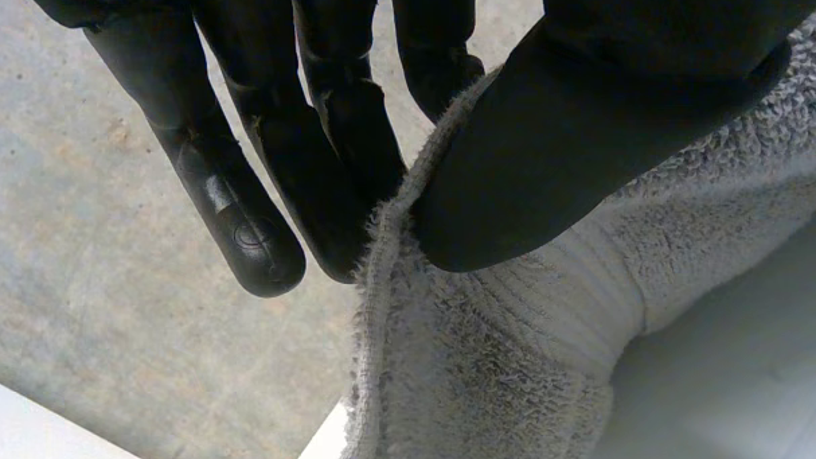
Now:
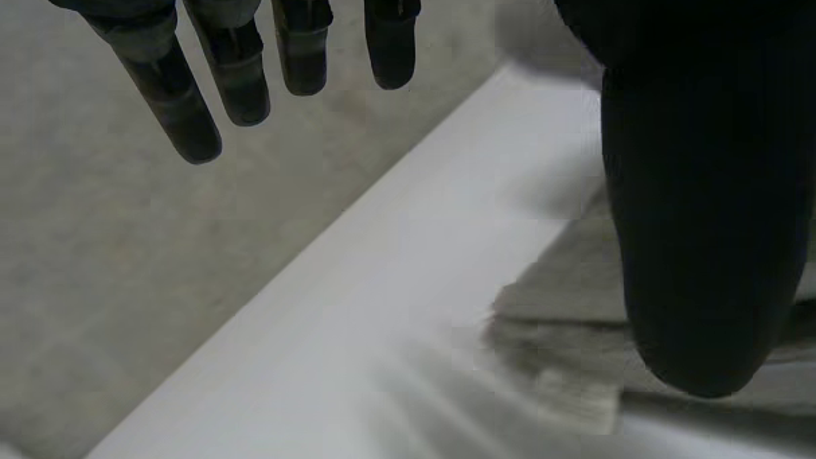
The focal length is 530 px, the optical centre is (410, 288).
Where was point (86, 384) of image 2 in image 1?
[263, 425]
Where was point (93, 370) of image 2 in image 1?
[267, 412]
